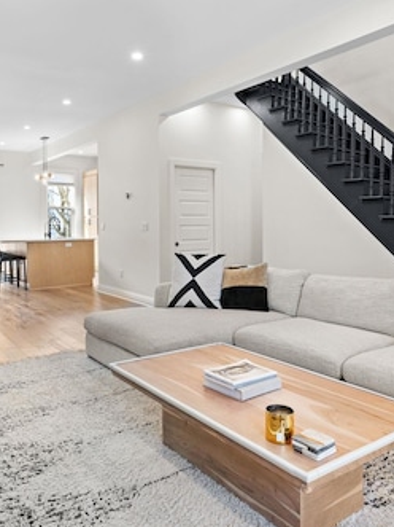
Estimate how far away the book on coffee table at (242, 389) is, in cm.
203.1
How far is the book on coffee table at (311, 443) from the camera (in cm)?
151.4
